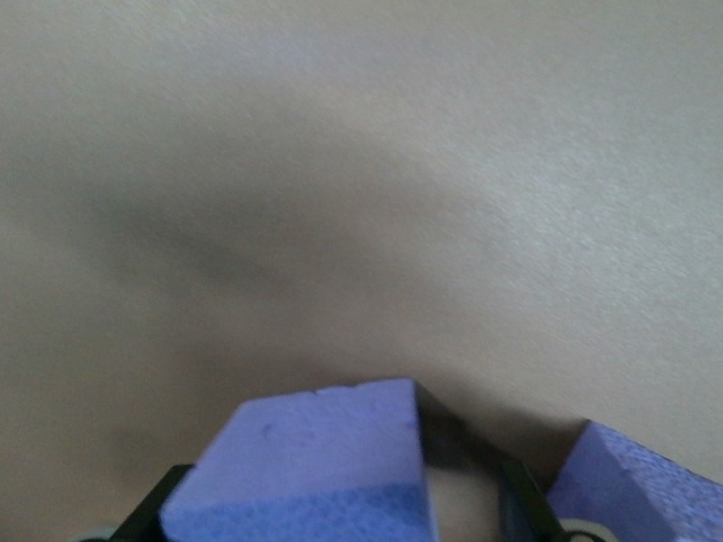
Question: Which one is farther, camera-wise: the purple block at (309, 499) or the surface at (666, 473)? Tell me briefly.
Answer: Looks like the surface at (666, 473).

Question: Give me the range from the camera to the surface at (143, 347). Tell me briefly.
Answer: Around 17.2 cm.

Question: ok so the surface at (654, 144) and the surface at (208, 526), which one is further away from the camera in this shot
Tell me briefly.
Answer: I'd go with the surface at (654, 144).

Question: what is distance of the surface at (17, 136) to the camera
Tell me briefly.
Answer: The depth is 16.6 cm.

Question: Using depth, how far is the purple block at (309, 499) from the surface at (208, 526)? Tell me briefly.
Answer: Looks like 2.3 cm.

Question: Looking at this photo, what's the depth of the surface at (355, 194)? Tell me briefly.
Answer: 15.8 cm, roughly.

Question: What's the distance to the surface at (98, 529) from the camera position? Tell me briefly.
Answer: Estimated at 17.3 cm.

